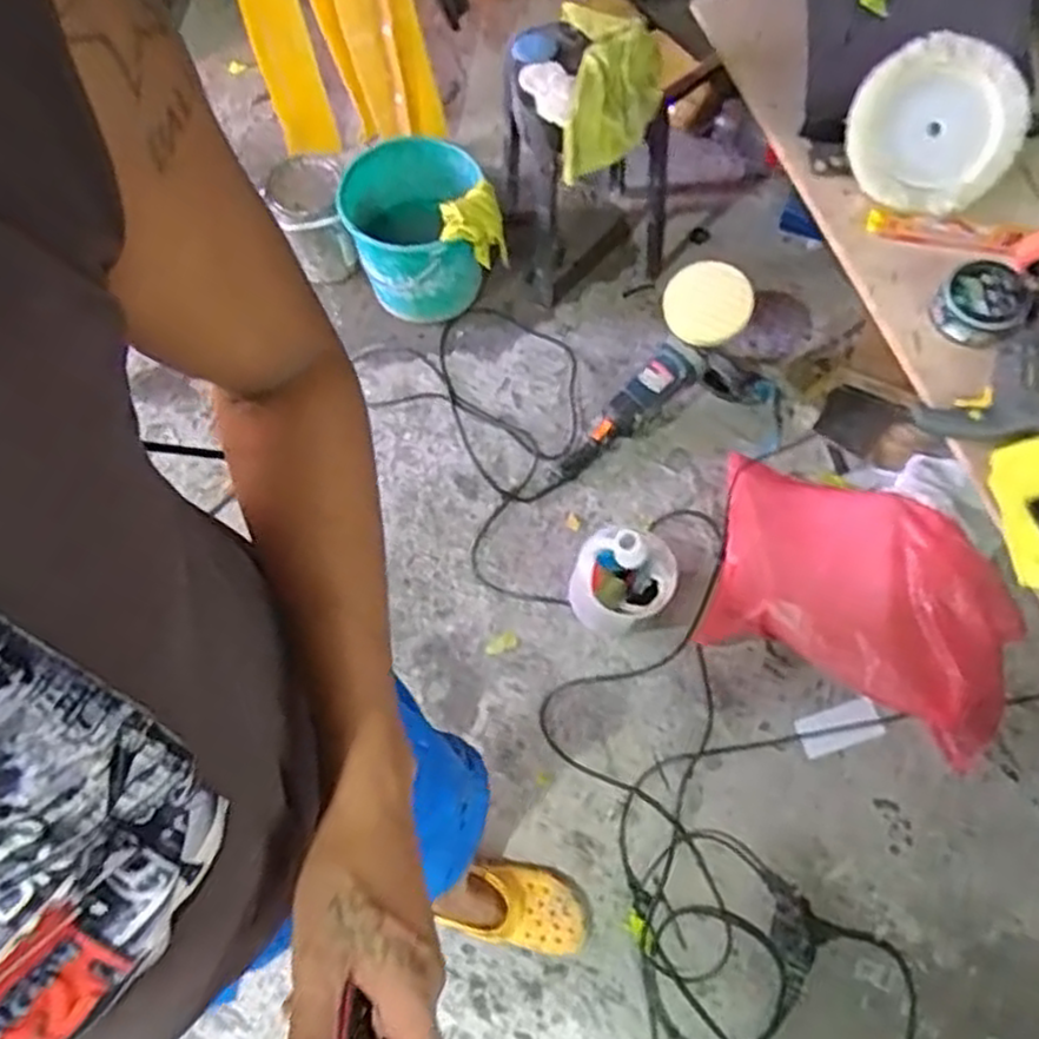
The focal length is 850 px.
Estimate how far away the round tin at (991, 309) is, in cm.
129.0
